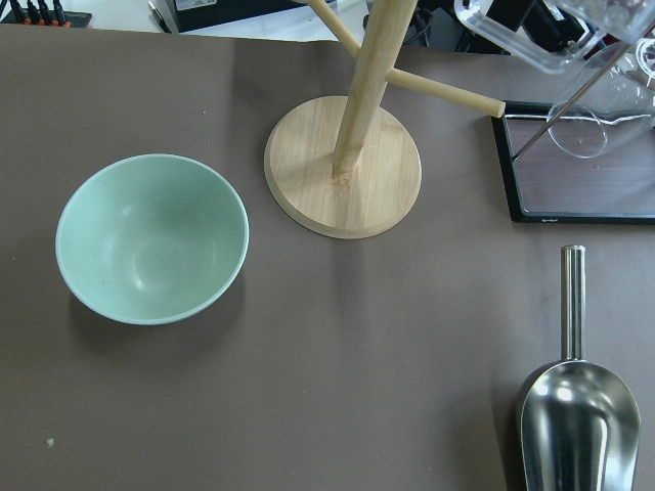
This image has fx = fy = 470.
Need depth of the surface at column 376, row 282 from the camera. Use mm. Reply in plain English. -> 414 millimetres.
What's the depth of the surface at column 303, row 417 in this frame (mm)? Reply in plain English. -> Its depth is about 365 millimetres.
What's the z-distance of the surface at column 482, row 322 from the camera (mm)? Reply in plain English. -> Maybe 414 millimetres.
